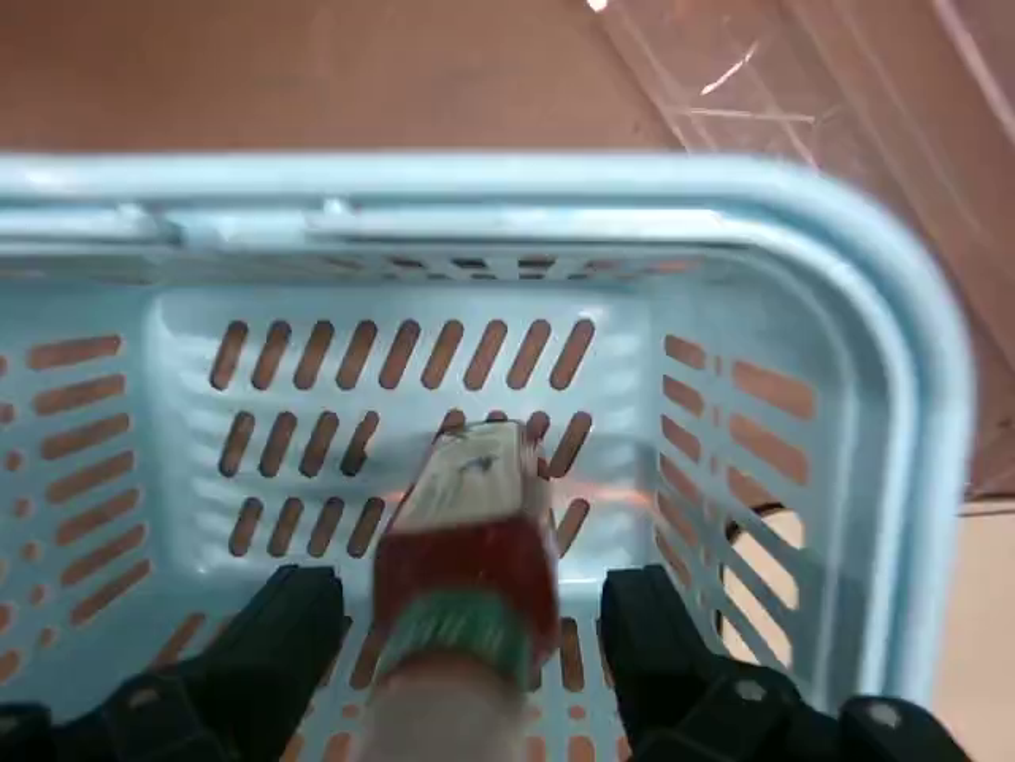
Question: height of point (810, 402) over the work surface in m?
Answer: 0.146 m

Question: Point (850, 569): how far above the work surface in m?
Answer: 0.166 m

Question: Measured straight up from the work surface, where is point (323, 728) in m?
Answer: 0.092 m

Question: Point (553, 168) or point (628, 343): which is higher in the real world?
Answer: point (553, 168)

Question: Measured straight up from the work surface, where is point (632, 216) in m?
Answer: 0.176 m

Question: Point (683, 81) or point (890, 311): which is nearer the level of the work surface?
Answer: point (683, 81)

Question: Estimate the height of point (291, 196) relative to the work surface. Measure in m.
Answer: 0.176 m

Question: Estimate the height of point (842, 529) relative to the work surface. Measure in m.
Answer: 0.163 m

